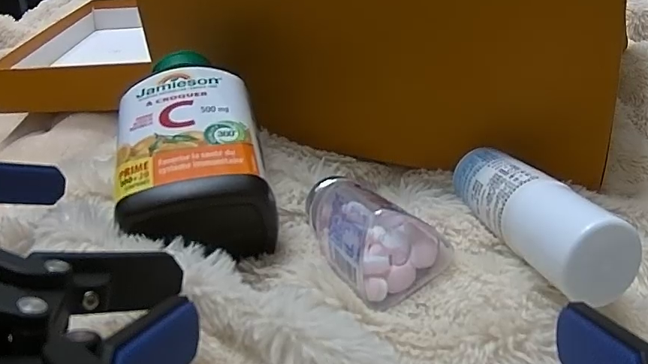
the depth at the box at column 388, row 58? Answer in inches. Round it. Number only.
11
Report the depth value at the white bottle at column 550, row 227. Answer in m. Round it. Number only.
0.20
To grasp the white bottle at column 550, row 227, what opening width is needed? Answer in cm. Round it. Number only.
3
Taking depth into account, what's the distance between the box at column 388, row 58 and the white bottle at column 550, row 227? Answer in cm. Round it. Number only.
13
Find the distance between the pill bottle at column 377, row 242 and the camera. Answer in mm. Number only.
230
